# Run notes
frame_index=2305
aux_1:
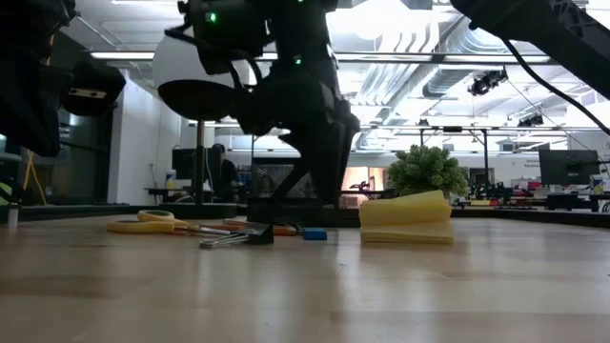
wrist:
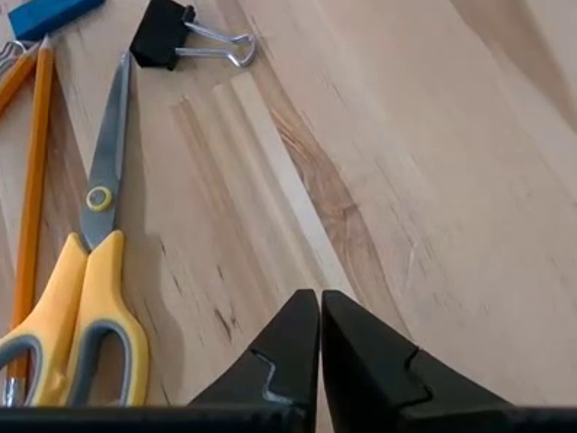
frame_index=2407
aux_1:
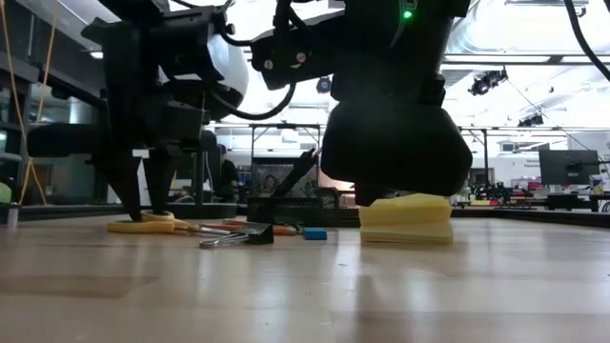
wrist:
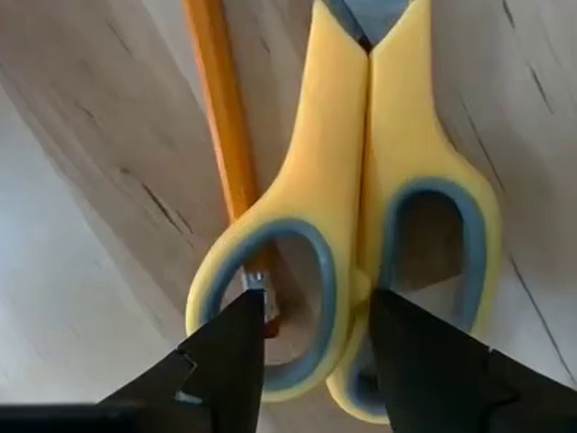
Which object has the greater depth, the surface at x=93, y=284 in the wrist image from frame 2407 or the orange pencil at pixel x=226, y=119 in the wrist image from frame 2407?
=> the surface at x=93, y=284 in the wrist image from frame 2407
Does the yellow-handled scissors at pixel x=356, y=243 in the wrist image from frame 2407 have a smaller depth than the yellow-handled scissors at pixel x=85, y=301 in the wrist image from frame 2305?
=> yes
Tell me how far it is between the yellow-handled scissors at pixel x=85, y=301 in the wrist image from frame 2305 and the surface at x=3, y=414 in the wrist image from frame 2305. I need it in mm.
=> 159 millimeters
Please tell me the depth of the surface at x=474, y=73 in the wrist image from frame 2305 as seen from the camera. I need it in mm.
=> 189 millimeters
